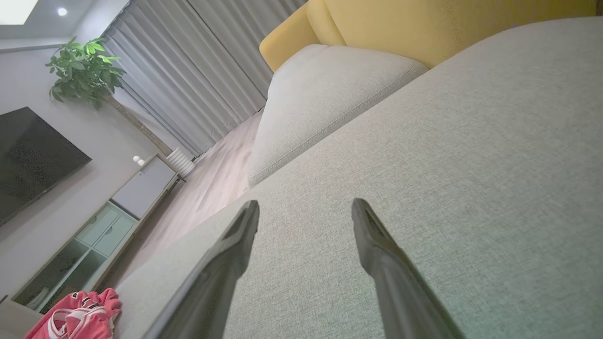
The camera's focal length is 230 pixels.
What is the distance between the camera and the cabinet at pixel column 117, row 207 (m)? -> 2.111 metres
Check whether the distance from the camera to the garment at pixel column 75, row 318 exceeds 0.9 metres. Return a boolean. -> false
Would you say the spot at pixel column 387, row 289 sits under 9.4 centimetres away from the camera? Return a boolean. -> true
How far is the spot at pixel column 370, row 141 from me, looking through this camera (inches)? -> 12.2 inches
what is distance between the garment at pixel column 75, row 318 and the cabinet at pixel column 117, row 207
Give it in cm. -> 218.2 centimetres
